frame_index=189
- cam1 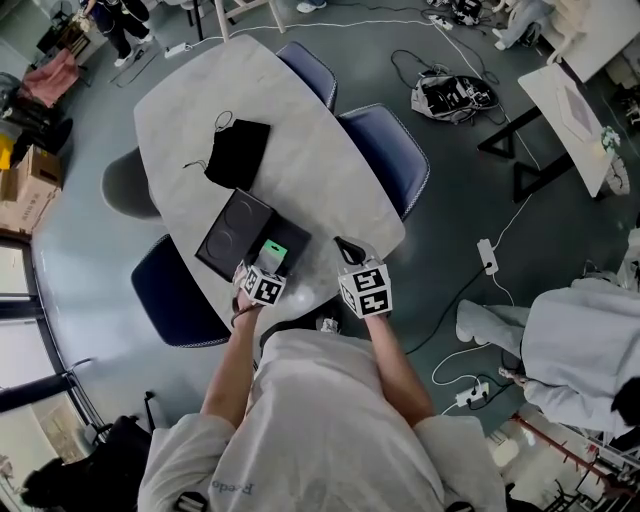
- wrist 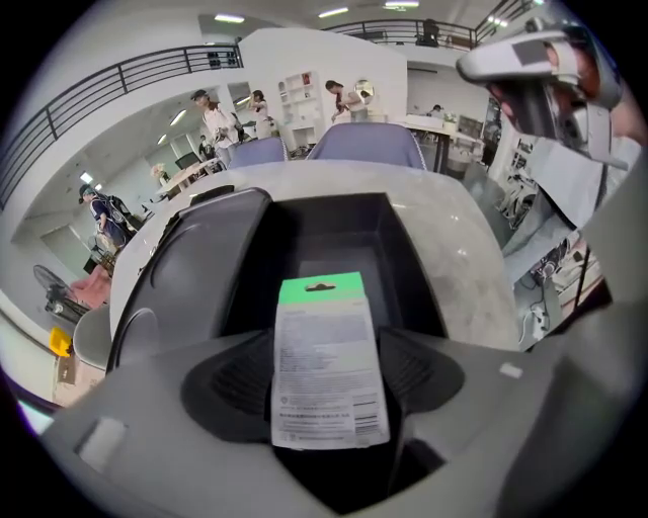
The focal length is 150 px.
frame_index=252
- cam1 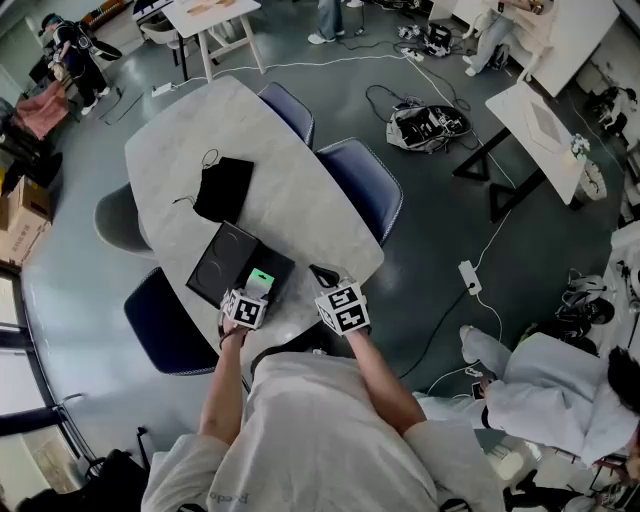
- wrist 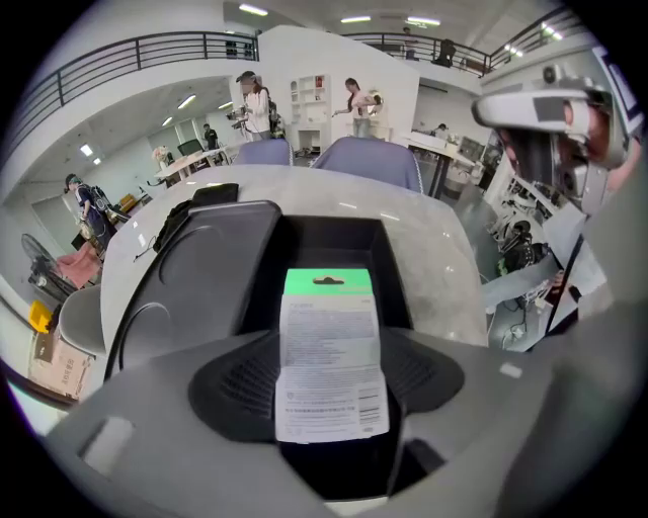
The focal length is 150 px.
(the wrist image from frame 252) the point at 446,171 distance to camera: 110 centimetres.
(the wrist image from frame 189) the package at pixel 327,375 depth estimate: 8 centimetres.
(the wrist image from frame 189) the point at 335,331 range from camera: 9 centimetres.
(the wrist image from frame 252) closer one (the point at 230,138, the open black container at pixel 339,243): The open black container at pixel 339,243.
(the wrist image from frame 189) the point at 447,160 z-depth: 106 centimetres.
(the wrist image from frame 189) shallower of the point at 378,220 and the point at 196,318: The point at 196,318.
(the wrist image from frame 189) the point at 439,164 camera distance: 119 centimetres.
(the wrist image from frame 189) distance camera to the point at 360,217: 16 centimetres.
